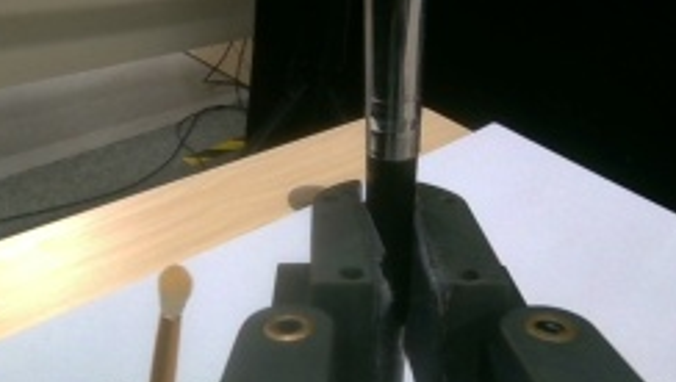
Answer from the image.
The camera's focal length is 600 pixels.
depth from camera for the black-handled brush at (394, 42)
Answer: 0.082m
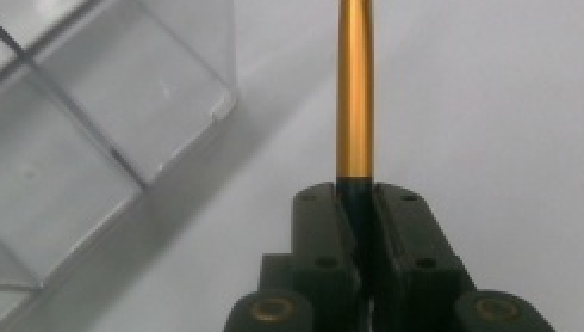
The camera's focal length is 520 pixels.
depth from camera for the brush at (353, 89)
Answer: 0.090m
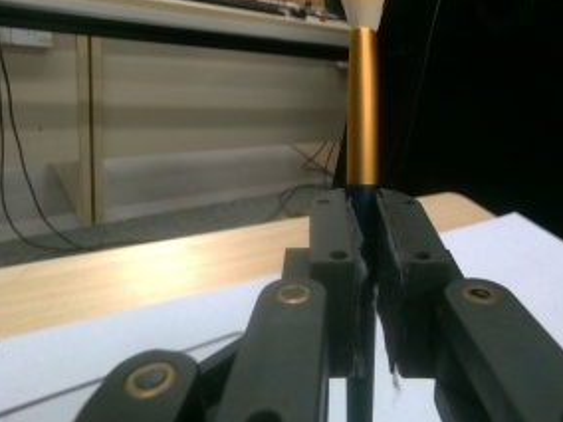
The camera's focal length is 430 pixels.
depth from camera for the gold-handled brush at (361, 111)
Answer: 0.117m
